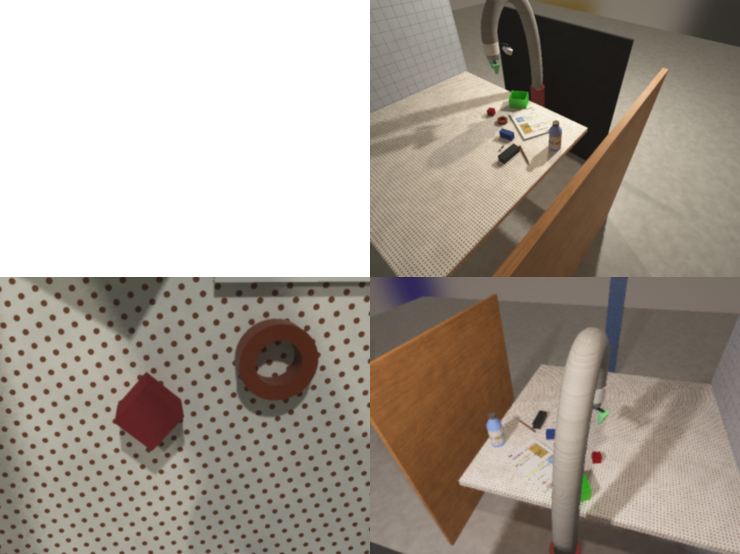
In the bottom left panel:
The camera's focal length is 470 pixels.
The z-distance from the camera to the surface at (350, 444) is 376mm.
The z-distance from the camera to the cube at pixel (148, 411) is 317mm.
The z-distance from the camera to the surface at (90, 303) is 320mm.
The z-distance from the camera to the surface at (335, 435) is 372mm.
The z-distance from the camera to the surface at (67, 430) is 355mm.
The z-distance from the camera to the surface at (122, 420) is 318mm.
